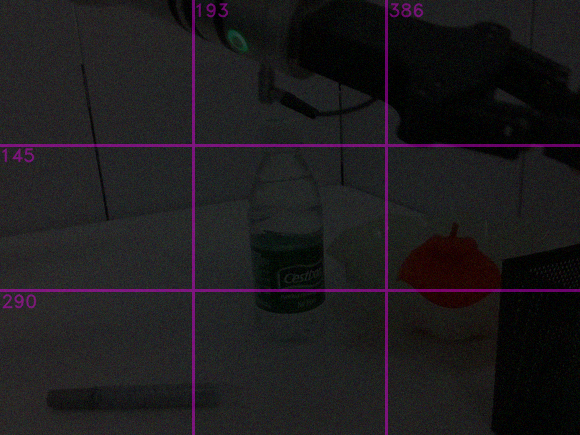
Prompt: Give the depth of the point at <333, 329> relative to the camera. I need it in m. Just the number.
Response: 0.465

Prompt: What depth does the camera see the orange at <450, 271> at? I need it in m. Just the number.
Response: 0.440

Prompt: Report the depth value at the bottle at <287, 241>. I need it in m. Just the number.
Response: 0.417

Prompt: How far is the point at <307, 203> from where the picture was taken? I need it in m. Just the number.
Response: 0.418

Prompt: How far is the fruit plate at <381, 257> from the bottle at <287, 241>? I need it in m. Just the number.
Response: 0.163

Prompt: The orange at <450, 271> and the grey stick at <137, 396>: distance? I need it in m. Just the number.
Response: 0.252

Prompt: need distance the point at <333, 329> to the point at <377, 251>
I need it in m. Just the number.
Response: 0.117

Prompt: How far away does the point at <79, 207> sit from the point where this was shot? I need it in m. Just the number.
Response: 0.807

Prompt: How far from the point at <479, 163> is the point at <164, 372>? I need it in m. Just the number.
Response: 0.442

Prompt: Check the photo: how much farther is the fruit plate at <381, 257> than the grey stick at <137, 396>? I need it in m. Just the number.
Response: 0.180

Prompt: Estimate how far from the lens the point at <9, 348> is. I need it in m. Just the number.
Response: 0.461

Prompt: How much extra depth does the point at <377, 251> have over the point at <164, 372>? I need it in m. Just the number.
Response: 0.136

